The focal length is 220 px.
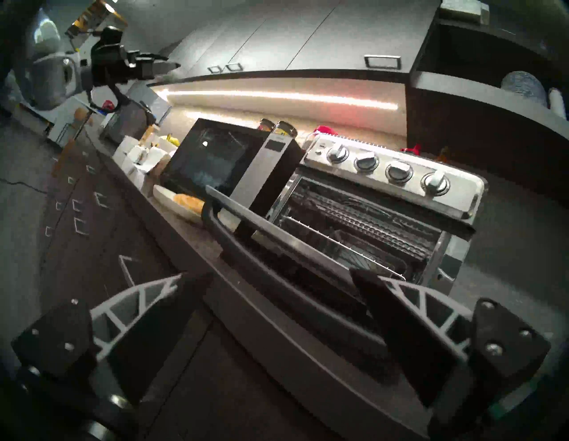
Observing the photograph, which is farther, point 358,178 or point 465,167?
point 465,167

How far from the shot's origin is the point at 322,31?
30.11 inches

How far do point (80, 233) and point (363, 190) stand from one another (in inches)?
31.39

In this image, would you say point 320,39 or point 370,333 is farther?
point 320,39

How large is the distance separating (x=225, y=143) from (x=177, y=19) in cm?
405.6

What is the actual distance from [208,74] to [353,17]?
2.617 ft

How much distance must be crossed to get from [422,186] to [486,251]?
446 mm

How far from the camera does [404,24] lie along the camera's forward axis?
57.6 cm

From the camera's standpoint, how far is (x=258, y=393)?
17.9cm

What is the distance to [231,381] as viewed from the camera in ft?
0.641

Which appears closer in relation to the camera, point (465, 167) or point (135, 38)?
point (465, 167)

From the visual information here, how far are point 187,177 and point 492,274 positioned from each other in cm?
101.8

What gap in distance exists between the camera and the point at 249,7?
129.6cm

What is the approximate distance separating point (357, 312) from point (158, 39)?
5677 millimetres

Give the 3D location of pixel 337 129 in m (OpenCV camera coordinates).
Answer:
(0.263, -0.404, 0.994)

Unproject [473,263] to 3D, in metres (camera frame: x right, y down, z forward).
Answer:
(0.585, 0.148, 0.573)

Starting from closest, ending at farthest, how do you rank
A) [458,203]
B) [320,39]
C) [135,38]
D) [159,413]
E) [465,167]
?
[159,413]
[458,203]
[465,167]
[320,39]
[135,38]

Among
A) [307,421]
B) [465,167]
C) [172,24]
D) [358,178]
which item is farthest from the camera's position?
[172,24]

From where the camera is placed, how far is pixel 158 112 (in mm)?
2292

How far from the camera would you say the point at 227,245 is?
30.2 cm

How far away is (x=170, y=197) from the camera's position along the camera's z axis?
41.9 centimetres

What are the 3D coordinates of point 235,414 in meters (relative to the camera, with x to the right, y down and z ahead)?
(-0.045, 0.194, 0.179)

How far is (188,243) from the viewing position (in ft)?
0.945
